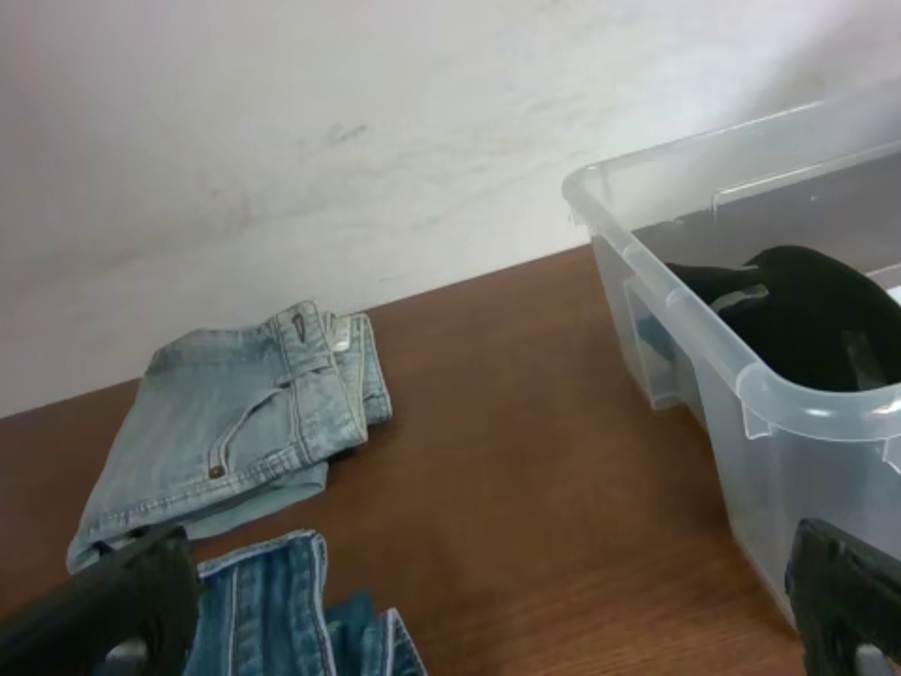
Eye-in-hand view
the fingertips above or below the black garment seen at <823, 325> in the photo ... below
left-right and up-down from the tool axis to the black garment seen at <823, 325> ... right 6.6 inches / down 2.3 inches
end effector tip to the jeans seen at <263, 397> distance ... 16.4 inches
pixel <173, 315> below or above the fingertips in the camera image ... above
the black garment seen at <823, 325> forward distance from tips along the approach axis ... 8.3 inches
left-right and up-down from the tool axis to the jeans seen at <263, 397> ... left 7.1 inches / down 6.9 inches
